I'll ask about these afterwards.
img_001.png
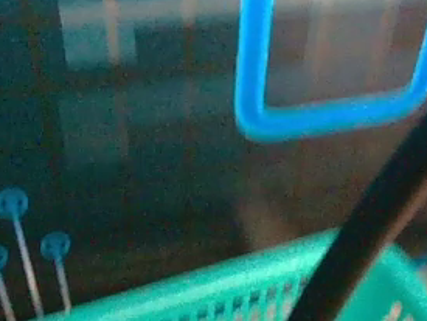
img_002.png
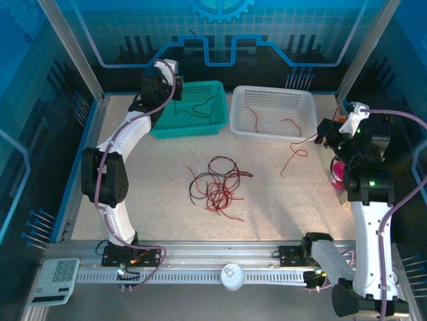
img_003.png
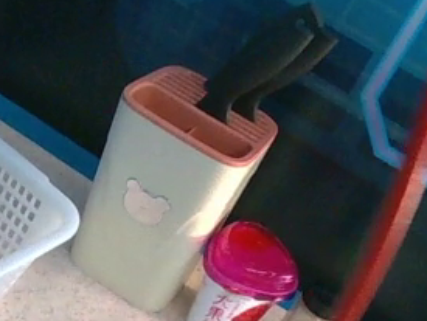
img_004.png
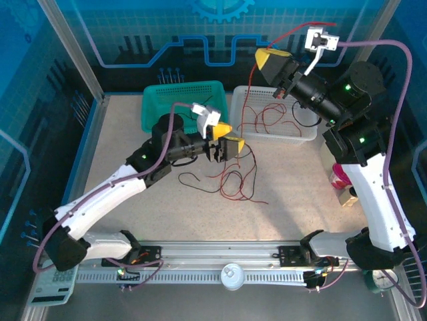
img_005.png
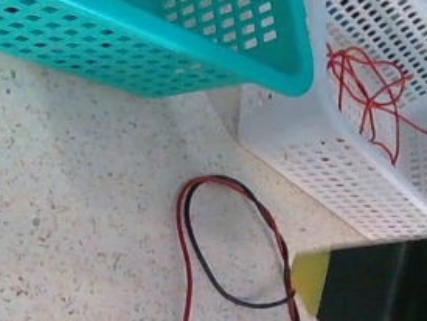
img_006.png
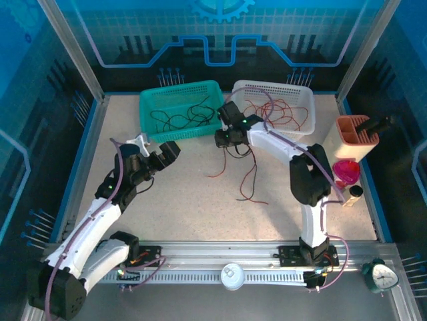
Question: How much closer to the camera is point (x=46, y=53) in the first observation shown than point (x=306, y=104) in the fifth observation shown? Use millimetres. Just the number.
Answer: 106

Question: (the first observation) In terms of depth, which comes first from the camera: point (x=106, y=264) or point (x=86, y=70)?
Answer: point (x=86, y=70)

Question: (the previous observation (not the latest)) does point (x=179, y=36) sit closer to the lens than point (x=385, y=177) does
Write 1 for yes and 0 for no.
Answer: 1

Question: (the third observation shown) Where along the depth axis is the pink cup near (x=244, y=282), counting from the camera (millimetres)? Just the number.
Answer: 551

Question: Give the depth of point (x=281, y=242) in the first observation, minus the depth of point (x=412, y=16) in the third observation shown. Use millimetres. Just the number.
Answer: -175

